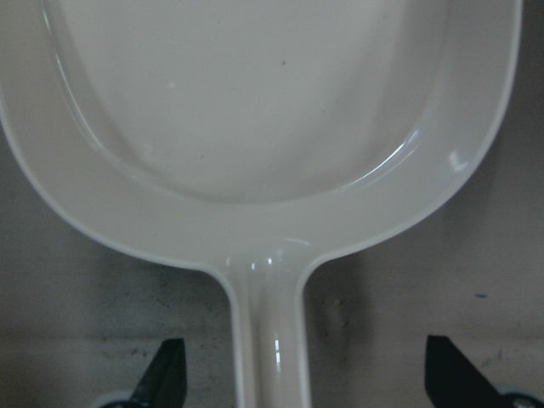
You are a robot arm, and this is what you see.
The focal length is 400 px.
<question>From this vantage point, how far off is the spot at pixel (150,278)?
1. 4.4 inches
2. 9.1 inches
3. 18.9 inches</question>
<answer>2.</answer>
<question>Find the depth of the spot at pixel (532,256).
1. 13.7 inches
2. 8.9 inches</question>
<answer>2.</answer>
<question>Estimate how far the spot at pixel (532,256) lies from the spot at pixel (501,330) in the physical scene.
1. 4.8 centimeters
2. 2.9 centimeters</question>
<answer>1.</answer>
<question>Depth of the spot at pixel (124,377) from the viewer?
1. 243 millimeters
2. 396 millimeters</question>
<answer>1.</answer>
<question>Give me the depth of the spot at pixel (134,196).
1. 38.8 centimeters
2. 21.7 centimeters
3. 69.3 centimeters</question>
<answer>2.</answer>
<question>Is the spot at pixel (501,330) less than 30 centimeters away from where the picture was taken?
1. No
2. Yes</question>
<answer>2.</answer>
